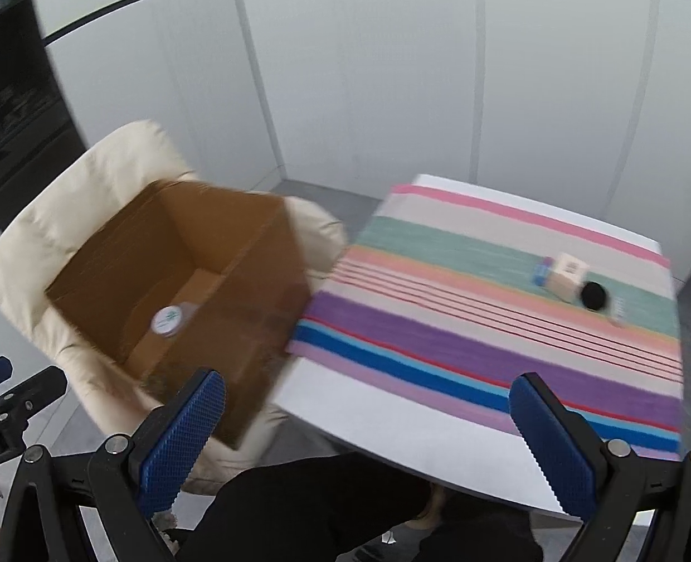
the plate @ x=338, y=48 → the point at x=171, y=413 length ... No plate visible
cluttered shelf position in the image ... No cluttered shelf visible
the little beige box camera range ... 421 millimetres
